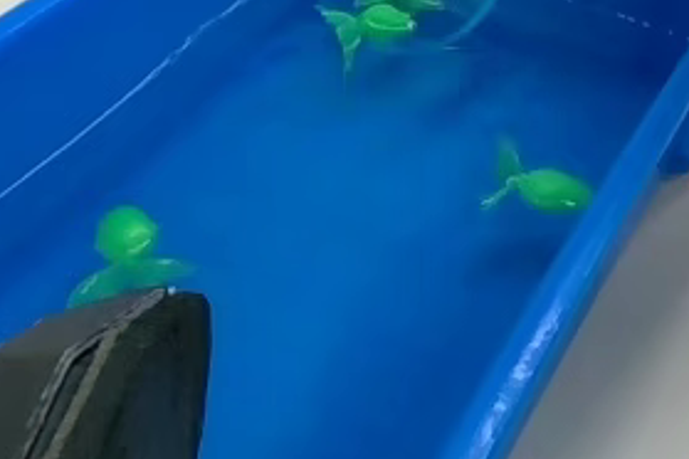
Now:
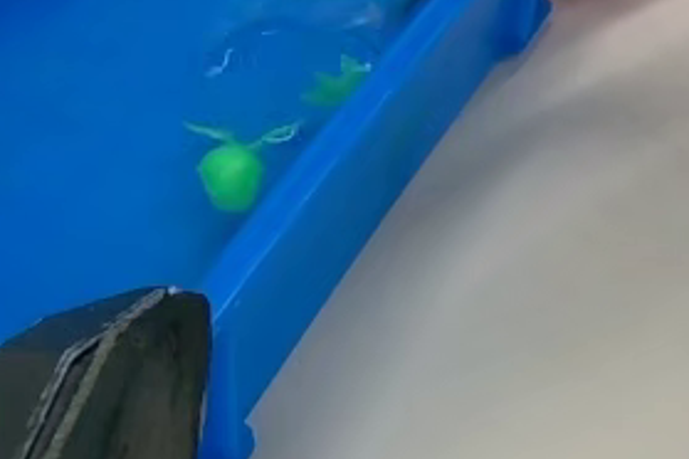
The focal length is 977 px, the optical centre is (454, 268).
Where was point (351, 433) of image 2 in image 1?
out of view
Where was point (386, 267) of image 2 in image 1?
[574, 415]
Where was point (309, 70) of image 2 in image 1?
[479, 198]
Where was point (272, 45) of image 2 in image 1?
[440, 172]
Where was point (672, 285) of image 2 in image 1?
out of view
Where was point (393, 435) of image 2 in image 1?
out of view
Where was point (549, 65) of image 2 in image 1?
out of view
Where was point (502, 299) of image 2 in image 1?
out of view
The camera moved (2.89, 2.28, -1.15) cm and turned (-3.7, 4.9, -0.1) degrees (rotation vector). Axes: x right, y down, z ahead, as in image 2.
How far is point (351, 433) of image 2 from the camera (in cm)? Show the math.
Match in image 1: out of view, so can't triangulate
Depth ≈ 23.7 cm
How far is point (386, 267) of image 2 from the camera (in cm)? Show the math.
Match in image 1: (574, 415)
Lens distortion: small
Without the rotation = (574, 415) rotated by (3.7, -4.9, 0.1) degrees = (489, 350)
Parallax in x = 489 − 386 = 103 px
Pixels from centre = 489 − 454 = 35 px
Depth = (focal length × move right − pixels from centre × move ahead) ÷ parallax = (977 × 2.89 − 35 × (-1.15)) ÷ 103 = (2823.53 − (-40.25)) ÷ 103 = 2863.78 ÷ 103 = 27.8 cm
